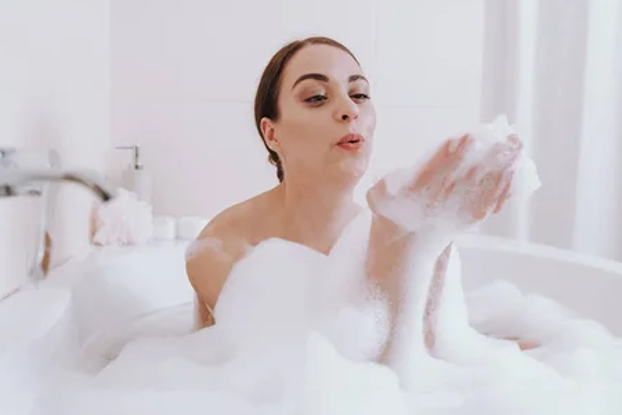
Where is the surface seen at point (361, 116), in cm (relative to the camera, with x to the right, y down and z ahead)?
(9, -16, 126)

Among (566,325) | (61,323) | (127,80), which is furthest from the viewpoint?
(127,80)

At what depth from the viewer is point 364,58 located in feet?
6.91

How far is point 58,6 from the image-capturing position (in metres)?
1.46

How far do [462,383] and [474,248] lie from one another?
68 cm

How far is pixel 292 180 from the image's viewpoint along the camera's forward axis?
1.34 meters

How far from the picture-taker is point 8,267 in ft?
3.85

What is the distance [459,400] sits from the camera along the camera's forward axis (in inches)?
40.6

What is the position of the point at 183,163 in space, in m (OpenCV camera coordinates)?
(-0.36, -0.12, 2.10)

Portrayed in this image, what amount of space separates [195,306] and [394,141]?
96 cm

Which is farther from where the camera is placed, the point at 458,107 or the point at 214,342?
the point at 458,107

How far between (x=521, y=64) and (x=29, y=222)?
132 cm

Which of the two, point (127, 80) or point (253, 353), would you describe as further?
point (127, 80)

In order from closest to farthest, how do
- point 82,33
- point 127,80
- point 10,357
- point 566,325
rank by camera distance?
1. point 10,357
2. point 566,325
3. point 82,33
4. point 127,80

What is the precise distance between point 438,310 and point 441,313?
0.07 ft

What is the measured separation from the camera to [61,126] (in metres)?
1.50

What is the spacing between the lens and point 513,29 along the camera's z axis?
1975 millimetres

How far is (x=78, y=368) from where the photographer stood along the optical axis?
1.12 metres

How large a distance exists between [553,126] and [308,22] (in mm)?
746

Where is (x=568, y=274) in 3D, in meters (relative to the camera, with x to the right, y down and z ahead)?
(0.52, 0.14, 1.48)

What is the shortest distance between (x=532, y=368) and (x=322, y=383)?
13.2 inches

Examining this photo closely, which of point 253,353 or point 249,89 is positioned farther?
point 249,89

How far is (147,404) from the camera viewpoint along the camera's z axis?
3.10ft
